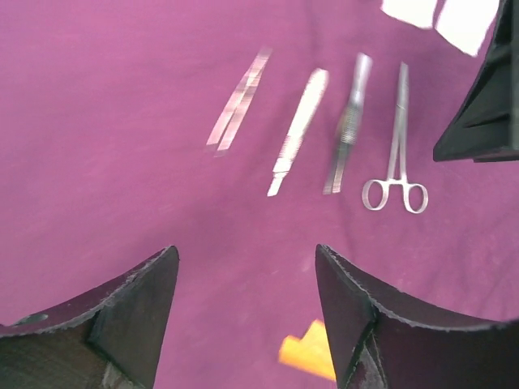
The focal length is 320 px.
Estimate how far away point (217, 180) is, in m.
0.257
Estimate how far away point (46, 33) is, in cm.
22.8
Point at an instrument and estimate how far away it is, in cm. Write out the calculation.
Location: (350, 121)
Edges: (333, 192), (365, 55)
Span in pixels = √((365 - 333)² + (192 - 55)²) = 141 px
Physical span ≈ 13.0 cm
Distance from the camera = focal length × physical span / span in pixels = 320 × 13.0 / 141 = 29.5 cm
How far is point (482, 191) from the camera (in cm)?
31.7
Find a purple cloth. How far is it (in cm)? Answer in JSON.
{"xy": [116, 89], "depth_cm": 23.9}
